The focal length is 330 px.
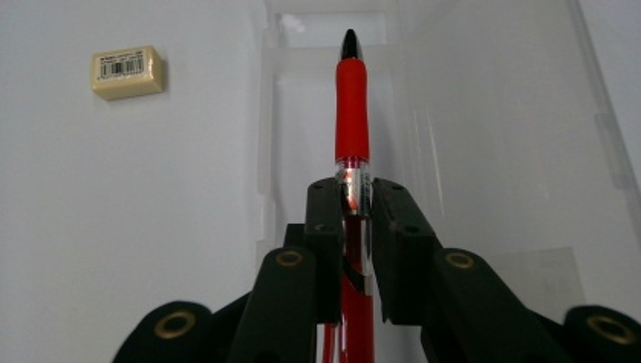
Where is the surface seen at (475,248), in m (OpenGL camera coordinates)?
(0.073, -0.032, -0.157)

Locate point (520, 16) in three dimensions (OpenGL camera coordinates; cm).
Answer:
(11.8, 9.7, -19.4)

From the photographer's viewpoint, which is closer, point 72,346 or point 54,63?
point 72,346

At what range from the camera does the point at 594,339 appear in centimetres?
5.0

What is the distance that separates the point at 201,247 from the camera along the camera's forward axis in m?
0.160

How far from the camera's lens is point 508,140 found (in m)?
0.172

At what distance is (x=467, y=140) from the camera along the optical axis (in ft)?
0.566

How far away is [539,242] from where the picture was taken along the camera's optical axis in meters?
0.157

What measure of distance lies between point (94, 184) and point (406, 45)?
0.605 feet

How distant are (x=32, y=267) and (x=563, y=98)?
0.931ft

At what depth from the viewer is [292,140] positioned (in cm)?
17.4

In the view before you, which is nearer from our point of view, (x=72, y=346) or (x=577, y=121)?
(x=72, y=346)

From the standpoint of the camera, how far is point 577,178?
166 millimetres

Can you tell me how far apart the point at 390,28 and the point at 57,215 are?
8.06 inches

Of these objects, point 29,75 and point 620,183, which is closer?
point 620,183

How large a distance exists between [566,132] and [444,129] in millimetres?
64

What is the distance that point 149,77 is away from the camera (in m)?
0.173

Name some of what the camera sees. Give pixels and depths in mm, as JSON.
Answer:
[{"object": "red pen", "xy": [352, 112], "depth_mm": 97}]
